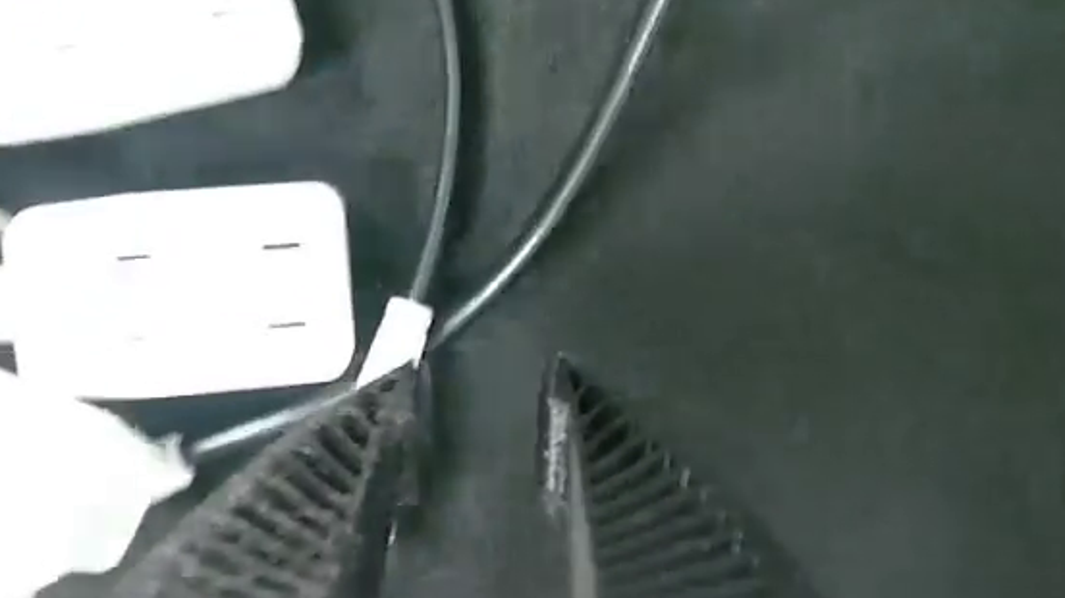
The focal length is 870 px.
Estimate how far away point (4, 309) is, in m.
0.137
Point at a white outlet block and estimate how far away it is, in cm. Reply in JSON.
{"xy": [186, 290], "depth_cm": 13.6}
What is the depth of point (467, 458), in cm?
15.5
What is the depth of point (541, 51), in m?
0.144
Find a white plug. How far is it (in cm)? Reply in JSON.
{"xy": [39, 483], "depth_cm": 13.4}
